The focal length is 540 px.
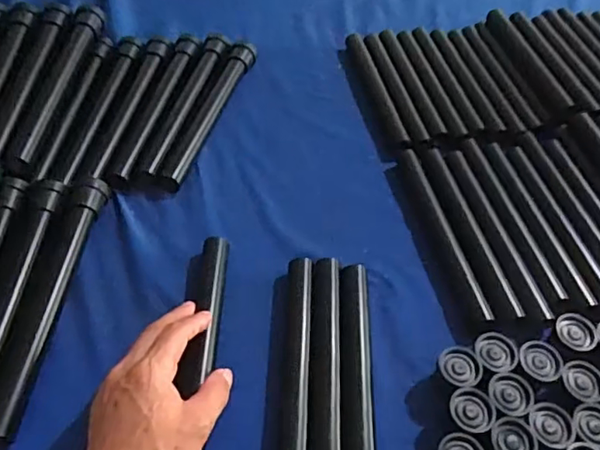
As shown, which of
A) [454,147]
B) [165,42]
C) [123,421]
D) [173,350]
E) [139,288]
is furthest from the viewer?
[165,42]

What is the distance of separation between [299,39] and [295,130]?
0.616 ft

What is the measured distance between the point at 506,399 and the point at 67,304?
37.2 cm

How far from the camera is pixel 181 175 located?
57.3 cm

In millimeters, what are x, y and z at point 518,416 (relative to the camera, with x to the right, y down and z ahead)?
(170, 149, 419)

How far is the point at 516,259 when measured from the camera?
52.7 cm

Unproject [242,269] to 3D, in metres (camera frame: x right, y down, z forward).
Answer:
(-0.055, 0.043, 0.522)

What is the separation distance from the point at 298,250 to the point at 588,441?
0.29 meters

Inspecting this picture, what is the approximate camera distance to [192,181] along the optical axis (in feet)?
1.90

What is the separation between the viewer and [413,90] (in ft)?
2.21

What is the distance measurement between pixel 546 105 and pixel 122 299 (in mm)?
535

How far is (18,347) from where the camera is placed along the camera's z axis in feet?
1.44

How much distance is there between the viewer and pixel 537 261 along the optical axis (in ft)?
1.74

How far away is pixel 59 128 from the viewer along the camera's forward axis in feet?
1.91

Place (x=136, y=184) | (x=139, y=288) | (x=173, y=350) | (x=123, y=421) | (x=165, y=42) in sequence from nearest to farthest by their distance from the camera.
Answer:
(x=123, y=421) → (x=173, y=350) → (x=139, y=288) → (x=136, y=184) → (x=165, y=42)

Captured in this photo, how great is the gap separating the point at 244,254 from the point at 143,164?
14.7cm

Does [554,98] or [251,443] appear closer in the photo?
[251,443]

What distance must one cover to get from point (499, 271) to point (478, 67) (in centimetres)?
32.0

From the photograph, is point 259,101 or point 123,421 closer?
point 123,421

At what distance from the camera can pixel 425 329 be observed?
0.49m

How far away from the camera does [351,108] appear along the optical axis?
676mm

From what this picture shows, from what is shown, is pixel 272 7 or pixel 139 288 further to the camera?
pixel 272 7

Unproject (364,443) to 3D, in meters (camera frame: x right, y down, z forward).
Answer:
(0.048, 0.164, 0.408)
